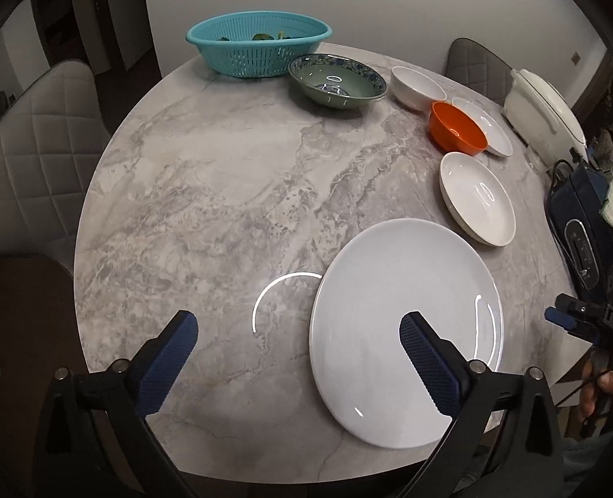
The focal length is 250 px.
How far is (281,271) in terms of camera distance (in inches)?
8.55

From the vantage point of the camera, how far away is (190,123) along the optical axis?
0.28 meters

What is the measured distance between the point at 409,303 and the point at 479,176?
0.25m

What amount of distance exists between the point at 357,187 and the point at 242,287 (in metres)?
0.16

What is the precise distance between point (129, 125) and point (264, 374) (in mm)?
385

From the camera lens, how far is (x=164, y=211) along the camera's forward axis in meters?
0.22

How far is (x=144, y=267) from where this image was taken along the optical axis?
19.8 centimetres

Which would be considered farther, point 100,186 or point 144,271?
point 100,186

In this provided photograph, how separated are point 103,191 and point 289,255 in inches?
9.73

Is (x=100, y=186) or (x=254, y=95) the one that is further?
(x=254, y=95)

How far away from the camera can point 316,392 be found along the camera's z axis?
7.10 inches

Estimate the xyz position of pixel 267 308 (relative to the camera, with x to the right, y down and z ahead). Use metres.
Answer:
(-0.033, 0.050, 0.203)

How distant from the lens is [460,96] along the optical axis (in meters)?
0.45

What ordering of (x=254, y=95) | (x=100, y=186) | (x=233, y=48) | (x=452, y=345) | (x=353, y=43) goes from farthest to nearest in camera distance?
(x=353, y=43)
(x=254, y=95)
(x=233, y=48)
(x=100, y=186)
(x=452, y=345)

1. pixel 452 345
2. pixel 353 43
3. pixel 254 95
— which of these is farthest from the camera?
pixel 353 43

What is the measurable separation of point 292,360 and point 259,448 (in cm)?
8.8

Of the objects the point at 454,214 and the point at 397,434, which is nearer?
the point at 397,434

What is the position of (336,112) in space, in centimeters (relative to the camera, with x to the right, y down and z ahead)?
(4.5, -20.0, 31.9)

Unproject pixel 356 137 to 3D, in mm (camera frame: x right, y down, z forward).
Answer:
(68, -149, 301)

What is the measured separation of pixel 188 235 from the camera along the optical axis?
0.712 feet

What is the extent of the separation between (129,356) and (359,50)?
2.377ft

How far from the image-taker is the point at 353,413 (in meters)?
0.16

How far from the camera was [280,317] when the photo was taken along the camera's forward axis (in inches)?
7.92
